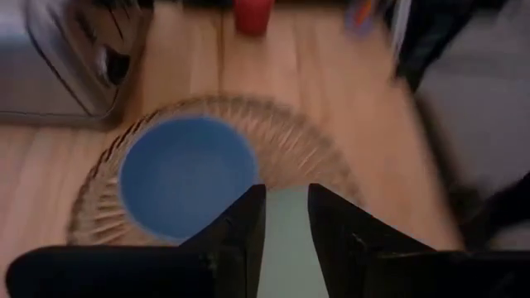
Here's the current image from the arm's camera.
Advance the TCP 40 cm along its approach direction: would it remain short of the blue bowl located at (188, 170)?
No
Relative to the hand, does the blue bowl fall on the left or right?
Left
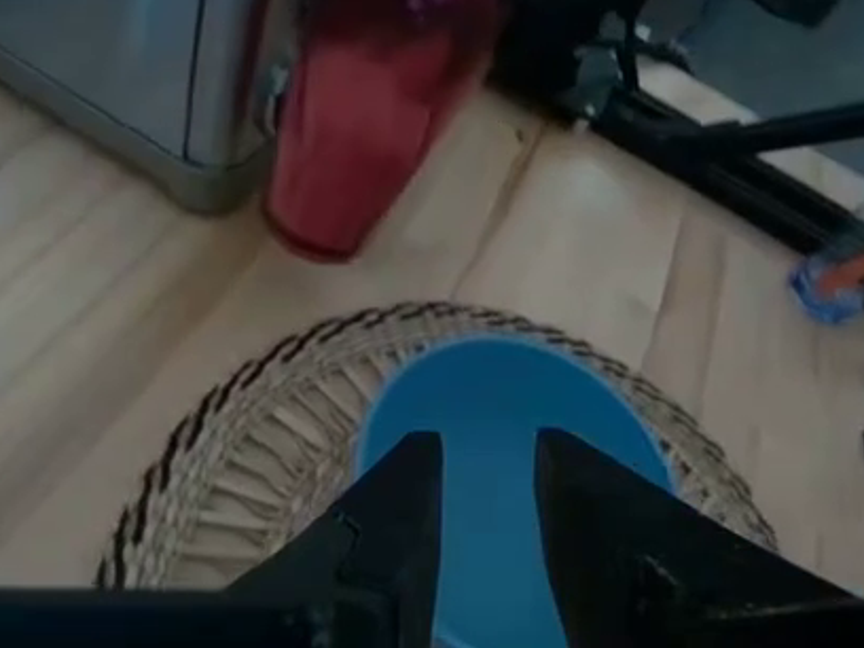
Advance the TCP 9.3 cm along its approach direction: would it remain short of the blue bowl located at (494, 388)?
Yes
